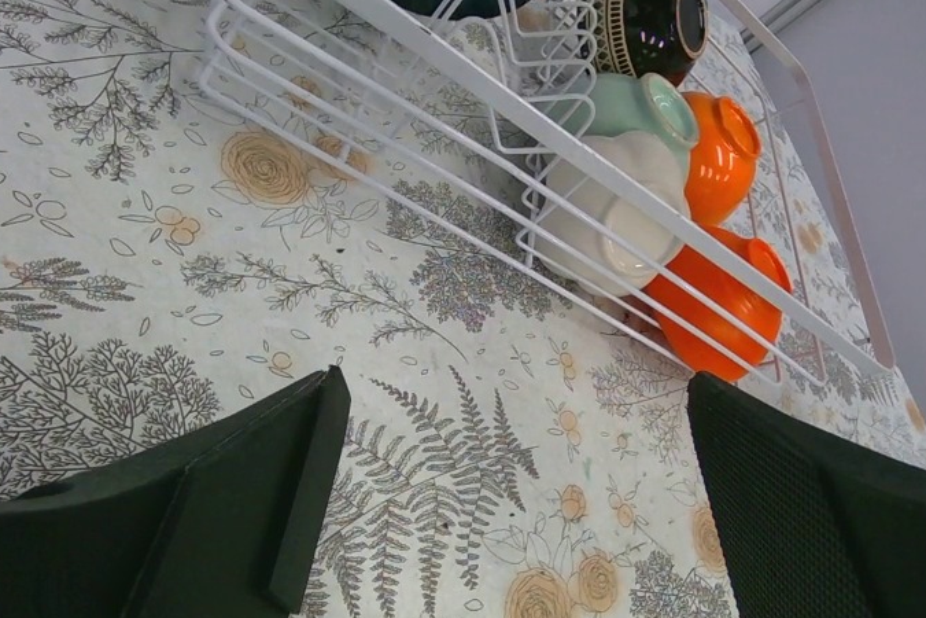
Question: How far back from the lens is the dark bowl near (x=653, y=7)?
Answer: 393 millimeters

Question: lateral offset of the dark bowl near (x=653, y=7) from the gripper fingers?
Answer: 90 millimeters right

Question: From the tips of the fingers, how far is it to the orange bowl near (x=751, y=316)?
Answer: 257 millimeters

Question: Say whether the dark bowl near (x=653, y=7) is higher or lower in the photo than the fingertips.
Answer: higher

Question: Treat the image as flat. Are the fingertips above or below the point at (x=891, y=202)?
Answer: below

